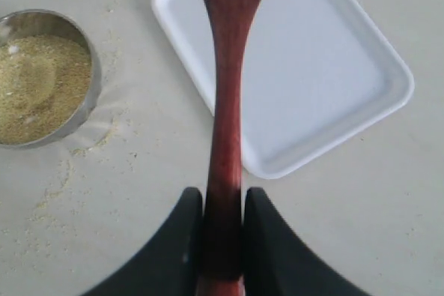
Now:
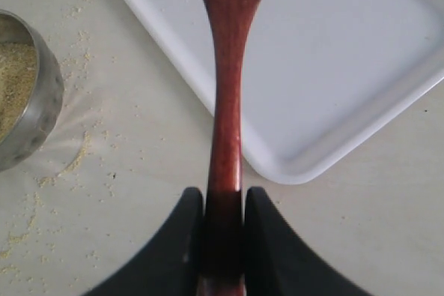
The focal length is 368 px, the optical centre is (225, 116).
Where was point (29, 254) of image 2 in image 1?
[63, 207]
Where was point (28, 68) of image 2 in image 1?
[75, 63]
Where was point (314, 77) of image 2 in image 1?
[294, 103]
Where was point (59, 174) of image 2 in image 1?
[89, 149]
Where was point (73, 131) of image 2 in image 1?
[103, 115]
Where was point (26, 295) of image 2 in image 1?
[60, 237]
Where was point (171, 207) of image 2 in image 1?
[178, 184]
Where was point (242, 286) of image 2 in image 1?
moved
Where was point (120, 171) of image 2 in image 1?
[140, 152]
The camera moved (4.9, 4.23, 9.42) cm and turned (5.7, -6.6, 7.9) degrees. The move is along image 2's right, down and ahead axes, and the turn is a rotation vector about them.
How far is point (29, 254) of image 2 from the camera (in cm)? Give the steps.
In image 1: (63, 207)
Lens distortion: small
Corrected for the turn = (63, 207) rotated by (-5.7, 6.6, -7.9) degrees = (123, 261)
Parallax in x = 123 - 29 = 94 px
Pixels from centre = 123 - 225 = -102 px
Depth = (focal length × move right - pixels from centre × move ahead) / parallax = (368 × 4.9 - (-102) × 9.42) / 94 = (1803.2 - (-960.84)) / 94 = 2764.04 / 94 = 29.4 cm
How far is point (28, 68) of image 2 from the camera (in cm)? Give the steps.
In image 1: (75, 63)
Lens distortion: small
Corrected for the turn = (75, 63) rotated by (-5.7, 6.6, -7.9) degrees = (120, 118)
Parallax in x = 120 - 28 = 92 px
Pixels from centre = 120 - 225 = -105 px
Depth = (focal length × move right - pixels from centre × move ahead) / parallax = (368 × 4.9 - (-105) × 9.42) / 92 = (1803.2 - (-989.1)) / 92 = 2792.3 / 92 = 30.4 cm
